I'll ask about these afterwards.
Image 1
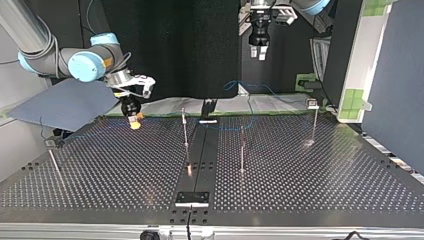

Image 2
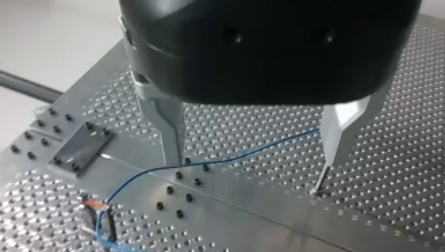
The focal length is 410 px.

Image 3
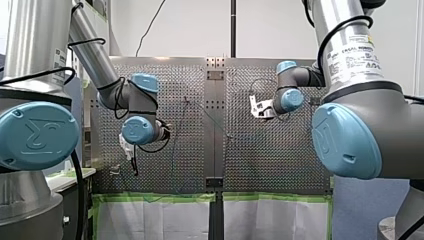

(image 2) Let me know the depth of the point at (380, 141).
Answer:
27.3 inches
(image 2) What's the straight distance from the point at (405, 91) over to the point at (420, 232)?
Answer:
12.5 inches
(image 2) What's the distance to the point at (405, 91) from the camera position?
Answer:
31.3 inches
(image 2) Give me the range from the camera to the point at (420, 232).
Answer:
22.6 inches
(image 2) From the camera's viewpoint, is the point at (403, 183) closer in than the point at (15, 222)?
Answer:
no
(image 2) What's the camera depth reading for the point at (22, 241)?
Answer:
20.3 inches
